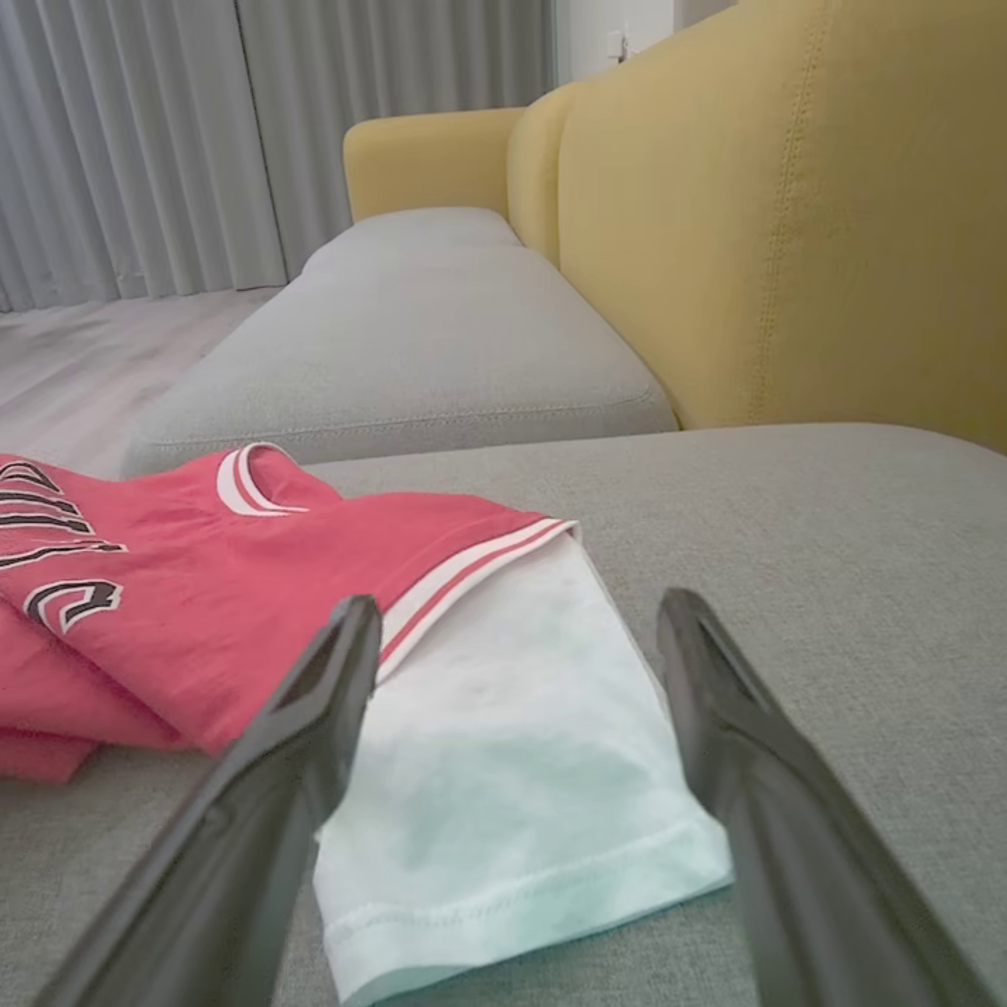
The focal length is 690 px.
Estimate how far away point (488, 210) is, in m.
2.545
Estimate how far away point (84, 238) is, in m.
3.395
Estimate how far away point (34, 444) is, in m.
1.709
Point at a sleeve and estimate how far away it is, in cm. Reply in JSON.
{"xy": [509, 783], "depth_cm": 19.2}
